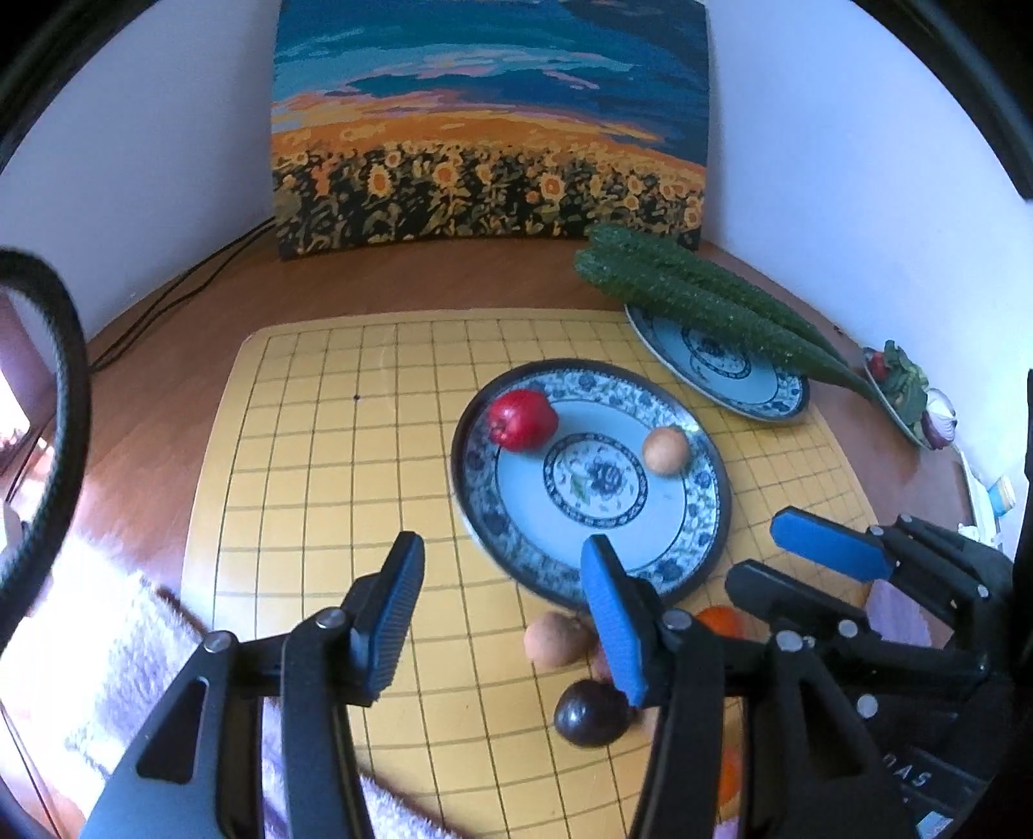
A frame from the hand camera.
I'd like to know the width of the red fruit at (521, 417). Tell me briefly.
33 mm, roughly.

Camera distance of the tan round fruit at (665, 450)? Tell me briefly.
I'd say 188 mm.

